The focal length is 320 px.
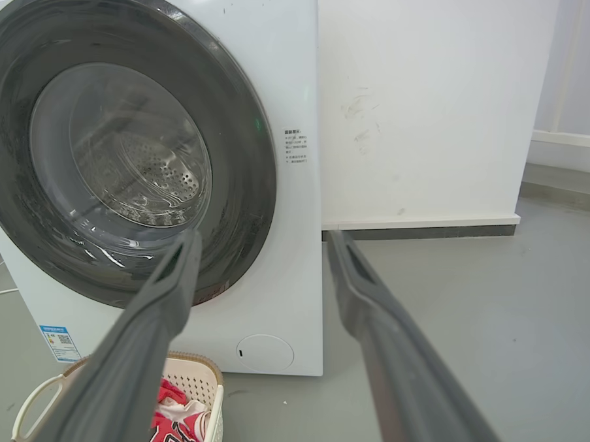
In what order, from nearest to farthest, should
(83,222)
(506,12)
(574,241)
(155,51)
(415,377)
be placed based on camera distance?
1. (415,377)
2. (155,51)
3. (83,222)
4. (506,12)
5. (574,241)

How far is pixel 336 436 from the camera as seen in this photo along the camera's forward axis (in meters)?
0.586

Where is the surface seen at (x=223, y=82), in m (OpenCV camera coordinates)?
(-0.085, -0.164, 0.373)

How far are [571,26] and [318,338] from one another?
1432 mm

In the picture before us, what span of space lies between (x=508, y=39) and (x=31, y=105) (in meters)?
1.130

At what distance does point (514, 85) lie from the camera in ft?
3.179

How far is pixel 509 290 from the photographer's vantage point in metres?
0.925

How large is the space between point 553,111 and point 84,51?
1.618 meters

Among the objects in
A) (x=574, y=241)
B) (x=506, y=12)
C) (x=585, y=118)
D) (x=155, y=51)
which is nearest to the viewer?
(x=155, y=51)

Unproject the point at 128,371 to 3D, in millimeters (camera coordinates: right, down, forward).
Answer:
(-35, 32, 63)

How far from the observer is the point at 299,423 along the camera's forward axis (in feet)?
1.989

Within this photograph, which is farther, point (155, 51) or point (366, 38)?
point (366, 38)

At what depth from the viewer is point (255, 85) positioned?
1.358ft

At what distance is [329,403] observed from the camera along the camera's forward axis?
0.643m

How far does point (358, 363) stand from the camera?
72.8 centimetres

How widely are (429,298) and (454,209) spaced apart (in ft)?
1.230

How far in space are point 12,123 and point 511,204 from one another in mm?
1340

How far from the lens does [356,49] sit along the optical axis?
936 millimetres

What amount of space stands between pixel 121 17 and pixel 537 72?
1.077 m

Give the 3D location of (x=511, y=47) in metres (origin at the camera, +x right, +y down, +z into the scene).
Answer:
(0.588, -0.476, 0.925)

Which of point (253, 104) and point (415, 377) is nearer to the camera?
point (415, 377)

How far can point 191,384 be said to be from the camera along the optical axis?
0.581 m

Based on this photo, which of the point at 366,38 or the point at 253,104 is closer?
the point at 253,104
